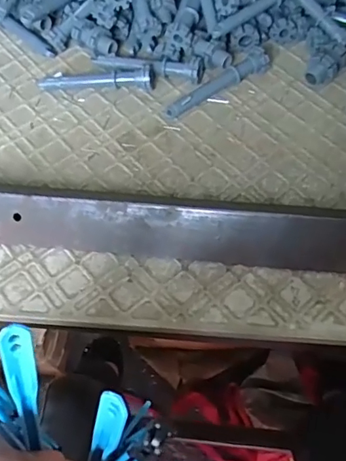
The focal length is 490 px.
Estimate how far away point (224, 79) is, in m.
0.386
